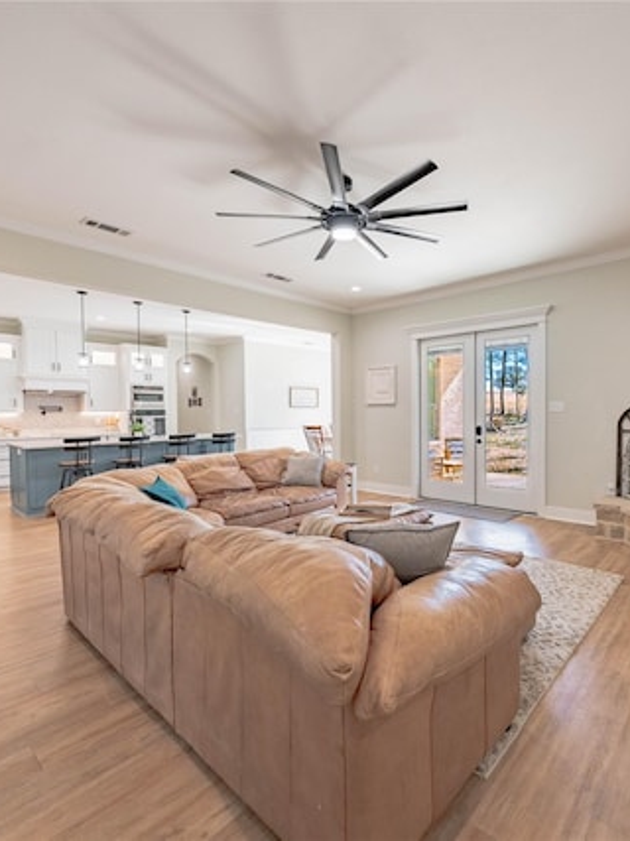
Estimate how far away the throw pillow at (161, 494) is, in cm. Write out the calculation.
Opposite edges: (148, 483), (186, 509)
Actual size ≈ 35.9 cm
Apparent size = √((186 - 148)² + (509 - 483)²) = 46 px
Focal length ≈ 450 px
Depth = focal length · actual size / apparent size = 450 · 35.9 / 46 = 351.2 cm
